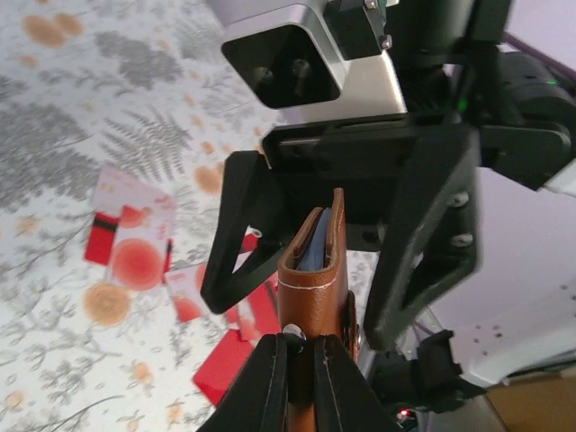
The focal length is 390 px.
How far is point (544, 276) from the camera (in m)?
0.736
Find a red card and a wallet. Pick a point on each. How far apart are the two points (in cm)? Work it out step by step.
Red card: pixel (220, 369), depth: about 39.6 cm
Wallet: pixel (315, 296), depth: about 8.5 cm
Difference in the image plane: about 16.1 cm
Depth difference = 39.6 - 8.5 = 31.1 cm
Total distance = sqrt(difference in the image plane^2 + depth difference^2) = sqrt(16.1^2 + 31.1^2) = 35.0 cm
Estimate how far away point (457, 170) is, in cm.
13.9
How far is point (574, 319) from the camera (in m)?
0.388
